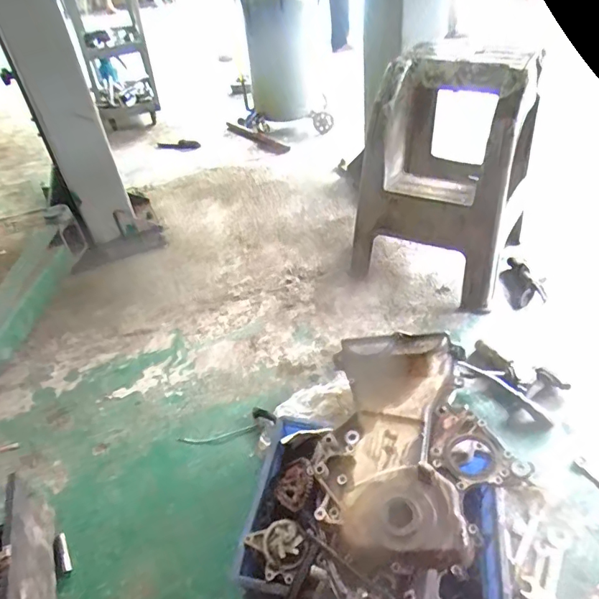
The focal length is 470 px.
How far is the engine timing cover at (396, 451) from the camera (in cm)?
80.1
